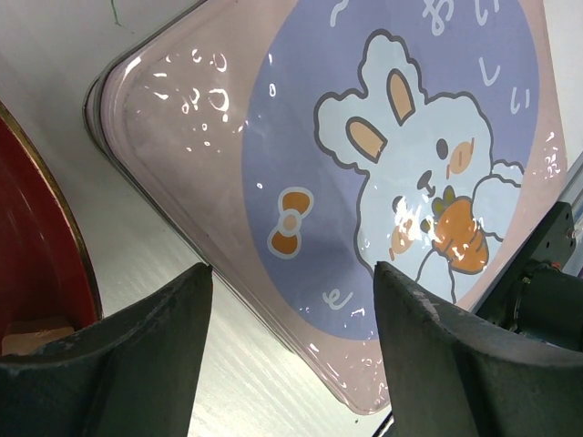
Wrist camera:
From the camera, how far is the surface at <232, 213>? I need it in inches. 4.8 inches
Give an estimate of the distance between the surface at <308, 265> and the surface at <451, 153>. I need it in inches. 3.3 inches
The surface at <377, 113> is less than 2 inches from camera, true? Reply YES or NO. NO
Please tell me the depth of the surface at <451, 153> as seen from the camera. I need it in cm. 17.2 centimetres
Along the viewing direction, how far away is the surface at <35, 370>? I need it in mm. 48 millimetres
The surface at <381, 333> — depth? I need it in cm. 13.4 centimetres
